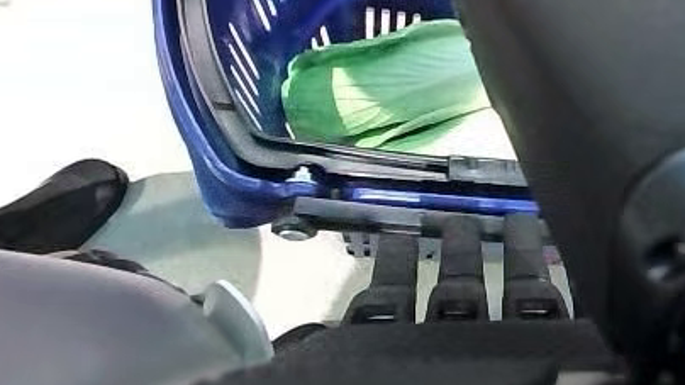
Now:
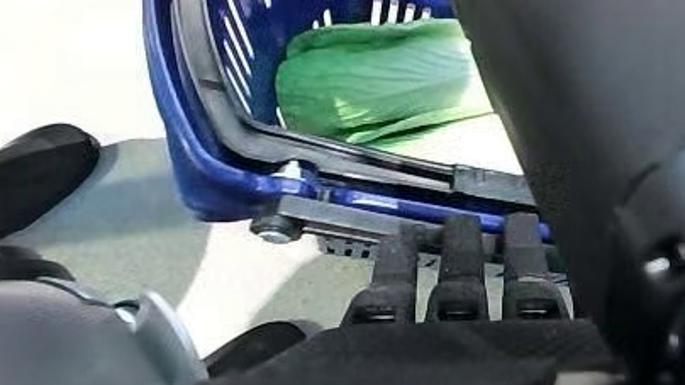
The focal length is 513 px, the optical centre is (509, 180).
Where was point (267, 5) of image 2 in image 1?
[266, 29]
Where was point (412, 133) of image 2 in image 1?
[415, 133]
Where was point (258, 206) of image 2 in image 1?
[276, 208]
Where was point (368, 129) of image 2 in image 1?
[373, 134]
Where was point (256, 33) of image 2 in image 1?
[259, 55]
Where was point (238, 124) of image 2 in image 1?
[251, 139]
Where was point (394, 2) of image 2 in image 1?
[385, 12]
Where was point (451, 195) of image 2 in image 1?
[449, 184]
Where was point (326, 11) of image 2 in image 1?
[322, 27]
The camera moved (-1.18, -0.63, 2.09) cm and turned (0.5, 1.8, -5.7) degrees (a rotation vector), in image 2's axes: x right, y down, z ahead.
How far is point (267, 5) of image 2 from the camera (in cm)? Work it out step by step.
Same point in image 1: (266, 29)
Lens distortion: small
Without the rotation = (266, 29) rotated by (-0.5, -1.8, 5.7) degrees = (263, 7)
Disparity in x = 263 - 267 = -4 px, too small to triangulate
Depth ≈ 34.9 cm
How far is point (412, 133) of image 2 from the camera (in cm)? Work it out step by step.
Same point in image 1: (415, 133)
Lens distortion: small
Without the rotation = (415, 133) rotated by (-0.5, -1.8, 5.7) degrees = (403, 127)
Disparity in x = 403 - 412 = -9 px, too small to triangulate
Depth ≈ 42.3 cm
